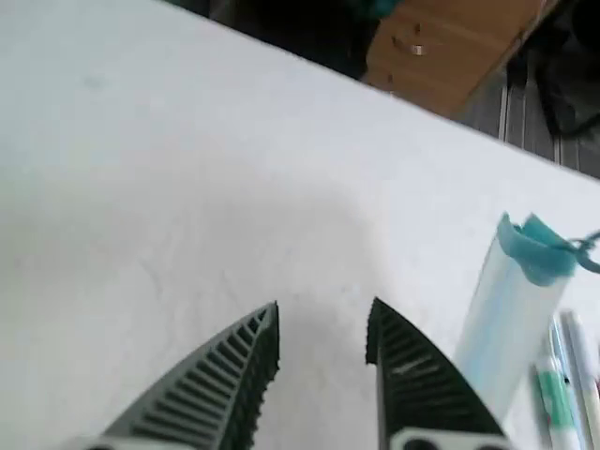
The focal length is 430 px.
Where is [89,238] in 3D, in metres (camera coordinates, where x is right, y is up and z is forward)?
(-0.145, -0.014, 0.309)

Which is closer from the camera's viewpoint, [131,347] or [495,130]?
[131,347]

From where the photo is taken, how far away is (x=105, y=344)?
0.961ft

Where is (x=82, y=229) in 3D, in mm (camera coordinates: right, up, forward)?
(-150, -7, 310)

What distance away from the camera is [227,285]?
32.2cm

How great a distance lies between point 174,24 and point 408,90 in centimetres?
122.1

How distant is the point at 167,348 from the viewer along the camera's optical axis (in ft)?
0.977

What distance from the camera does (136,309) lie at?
0.992 ft

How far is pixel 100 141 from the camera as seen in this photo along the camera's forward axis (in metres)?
0.331

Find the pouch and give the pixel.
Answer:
[505,320]

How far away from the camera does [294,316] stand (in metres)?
0.326

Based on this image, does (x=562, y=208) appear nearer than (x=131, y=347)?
No

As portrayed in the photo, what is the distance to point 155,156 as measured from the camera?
0.337 metres

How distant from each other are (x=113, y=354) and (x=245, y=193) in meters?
0.150

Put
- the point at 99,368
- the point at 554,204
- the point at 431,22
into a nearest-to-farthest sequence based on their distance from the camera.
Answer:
the point at 99,368 < the point at 554,204 < the point at 431,22

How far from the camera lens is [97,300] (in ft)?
0.980

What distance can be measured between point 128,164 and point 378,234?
0.209 metres

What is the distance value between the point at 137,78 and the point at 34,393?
24.4 cm
